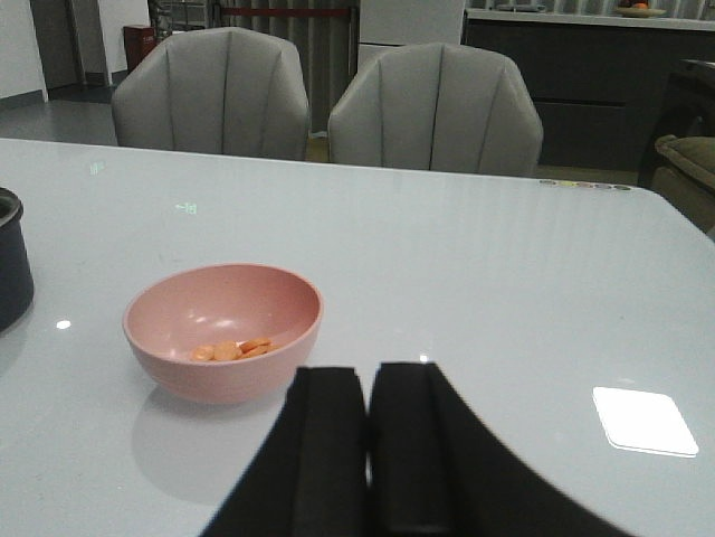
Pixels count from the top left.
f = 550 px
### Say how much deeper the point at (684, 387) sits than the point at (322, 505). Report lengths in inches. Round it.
13

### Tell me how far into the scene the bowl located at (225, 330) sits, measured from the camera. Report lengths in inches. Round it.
17

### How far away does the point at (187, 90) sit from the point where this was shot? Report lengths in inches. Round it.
55

